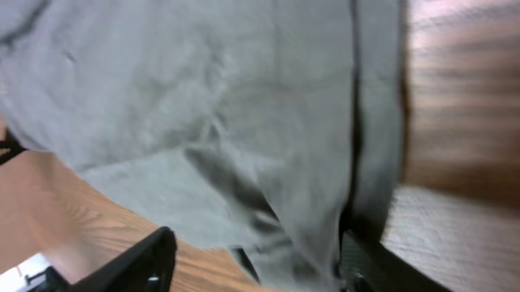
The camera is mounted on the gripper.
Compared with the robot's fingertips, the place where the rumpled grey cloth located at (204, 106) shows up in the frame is higher.
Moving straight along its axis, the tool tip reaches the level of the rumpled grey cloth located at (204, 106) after 9 centimeters.
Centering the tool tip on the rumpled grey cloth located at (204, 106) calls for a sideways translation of 3 centimeters left.
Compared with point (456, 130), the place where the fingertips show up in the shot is lower.
